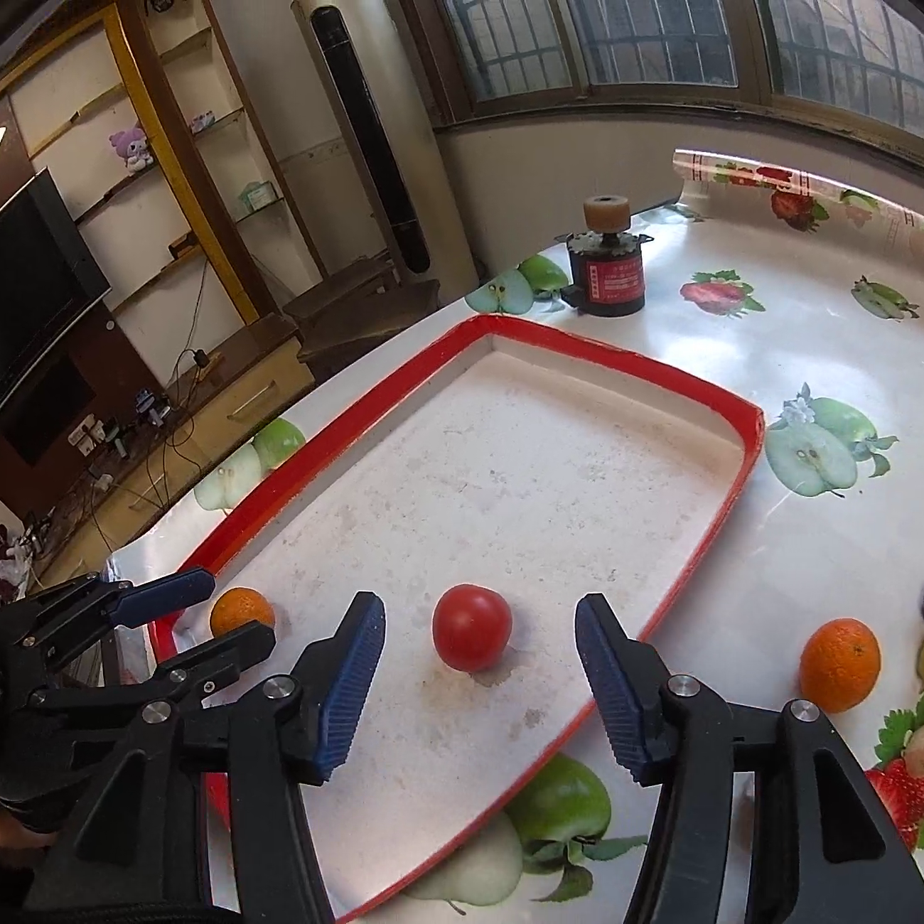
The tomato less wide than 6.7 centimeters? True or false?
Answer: True
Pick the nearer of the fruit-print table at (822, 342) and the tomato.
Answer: The tomato is nearer the lens.
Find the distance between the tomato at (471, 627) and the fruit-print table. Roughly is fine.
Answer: roughly 31 centimeters
